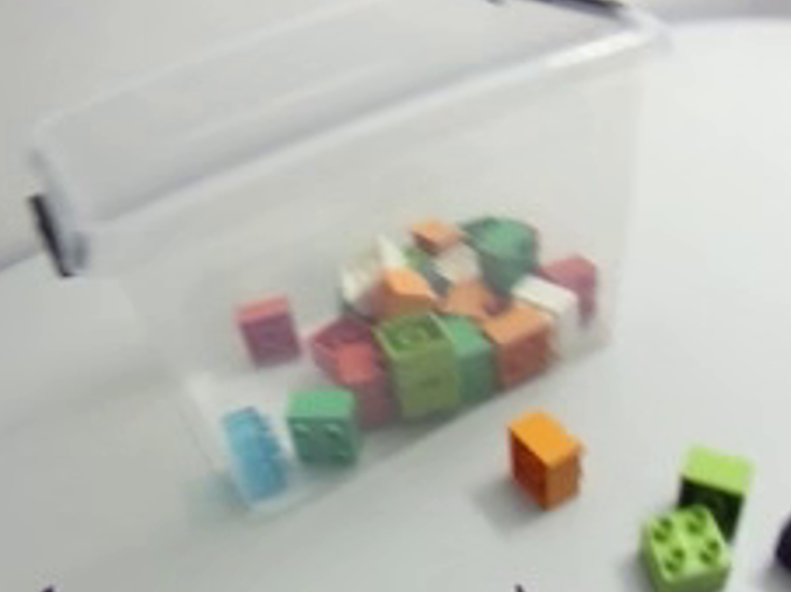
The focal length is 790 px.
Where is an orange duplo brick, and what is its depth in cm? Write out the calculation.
Position in the image: (544, 450)
Opposite edges: (544, 415), (544, 506)
Size in the image = 506 - 415 = 91 px
Actual size ≈ 4.1 cm
Depth = focal length × actual size / size in the image = 790 × 4.1 / 91 = 35.6 cm
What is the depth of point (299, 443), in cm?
36.4
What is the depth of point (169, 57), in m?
0.65
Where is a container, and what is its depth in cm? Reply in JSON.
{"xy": [341, 194], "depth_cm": 29.0}
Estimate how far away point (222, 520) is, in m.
0.40
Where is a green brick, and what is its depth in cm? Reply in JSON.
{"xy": [684, 544], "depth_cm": 29.1}
